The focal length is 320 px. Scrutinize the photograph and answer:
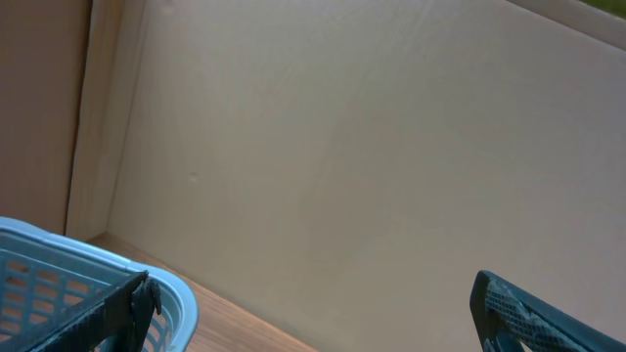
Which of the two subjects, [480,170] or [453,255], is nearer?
[480,170]

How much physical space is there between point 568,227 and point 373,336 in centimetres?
43.4

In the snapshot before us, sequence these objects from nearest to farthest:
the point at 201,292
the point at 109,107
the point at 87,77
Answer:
the point at 87,77, the point at 109,107, the point at 201,292

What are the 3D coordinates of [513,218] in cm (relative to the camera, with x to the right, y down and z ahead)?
(34.8, 7.2, 54.9)

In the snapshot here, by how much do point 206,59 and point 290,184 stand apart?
0.292 m

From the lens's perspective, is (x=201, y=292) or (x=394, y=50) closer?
(x=394, y=50)

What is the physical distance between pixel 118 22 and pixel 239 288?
611 millimetres

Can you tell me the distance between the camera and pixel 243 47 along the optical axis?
0.588 m

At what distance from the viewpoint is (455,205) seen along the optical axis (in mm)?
569

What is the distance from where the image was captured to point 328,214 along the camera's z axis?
2.098ft

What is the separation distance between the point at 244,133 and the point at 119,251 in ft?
1.448

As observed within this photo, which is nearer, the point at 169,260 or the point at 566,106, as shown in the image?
the point at 566,106

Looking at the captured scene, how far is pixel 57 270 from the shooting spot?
37.1 cm

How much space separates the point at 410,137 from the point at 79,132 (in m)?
0.626

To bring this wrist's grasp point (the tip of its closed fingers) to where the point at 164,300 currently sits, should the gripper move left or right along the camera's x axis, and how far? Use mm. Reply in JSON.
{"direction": "left", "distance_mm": 176}

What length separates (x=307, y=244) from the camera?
0.672 metres

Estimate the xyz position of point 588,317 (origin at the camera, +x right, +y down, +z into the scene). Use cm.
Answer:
(49.4, 25.2, 56.5)

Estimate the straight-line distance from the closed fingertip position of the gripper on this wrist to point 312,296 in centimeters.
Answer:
65.3

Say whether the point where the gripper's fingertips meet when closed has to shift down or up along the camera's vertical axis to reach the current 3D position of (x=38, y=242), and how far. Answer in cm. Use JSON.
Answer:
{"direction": "down", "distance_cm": 4.3}

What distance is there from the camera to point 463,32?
0.488 m

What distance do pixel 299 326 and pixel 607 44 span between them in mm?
757

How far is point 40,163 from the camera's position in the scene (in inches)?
22.31

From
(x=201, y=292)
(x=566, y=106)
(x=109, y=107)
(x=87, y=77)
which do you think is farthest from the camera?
(x=201, y=292)

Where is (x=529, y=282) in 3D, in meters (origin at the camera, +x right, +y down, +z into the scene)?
(0.395, 0.192, 0.573)

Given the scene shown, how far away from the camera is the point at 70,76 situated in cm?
55.4

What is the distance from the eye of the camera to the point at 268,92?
1.966 feet

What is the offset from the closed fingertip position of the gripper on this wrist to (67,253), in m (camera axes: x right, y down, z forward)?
(-0.288, 0.057, 0.274)
